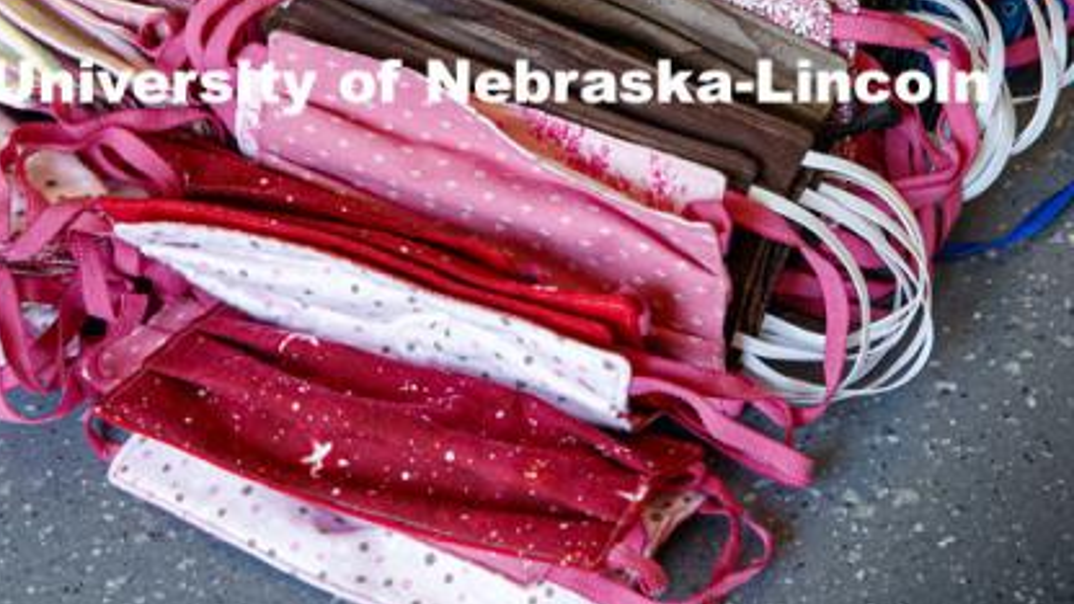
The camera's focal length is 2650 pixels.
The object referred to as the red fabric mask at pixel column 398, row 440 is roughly 182 mm long.
